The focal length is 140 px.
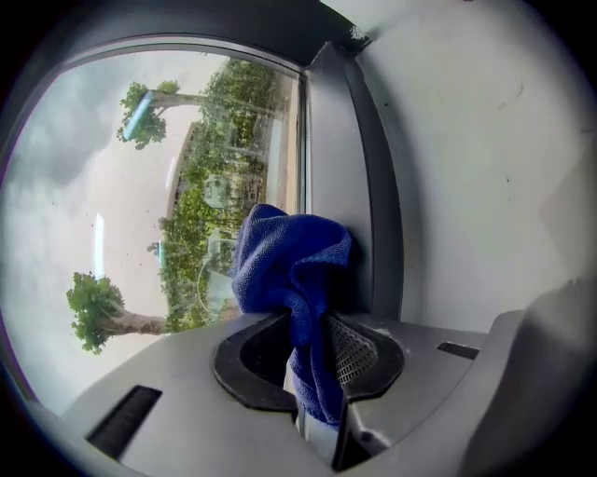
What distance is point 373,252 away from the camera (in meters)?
0.101

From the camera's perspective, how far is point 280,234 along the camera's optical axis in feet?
0.321

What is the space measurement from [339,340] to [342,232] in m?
0.077

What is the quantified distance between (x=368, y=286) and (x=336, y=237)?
0.152ft

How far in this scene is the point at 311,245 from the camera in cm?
10.4

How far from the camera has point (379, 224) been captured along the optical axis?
0.104 meters

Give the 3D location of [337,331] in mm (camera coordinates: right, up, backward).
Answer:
(23, -61, -80)

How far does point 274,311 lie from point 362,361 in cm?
6.3

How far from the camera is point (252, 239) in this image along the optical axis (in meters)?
0.099

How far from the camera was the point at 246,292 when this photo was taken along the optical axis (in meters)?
0.089

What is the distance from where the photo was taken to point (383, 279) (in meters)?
0.101

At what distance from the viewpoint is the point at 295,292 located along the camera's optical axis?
0.310ft

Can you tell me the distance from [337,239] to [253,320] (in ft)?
0.264

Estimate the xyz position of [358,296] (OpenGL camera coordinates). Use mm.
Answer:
(45, -47, -104)
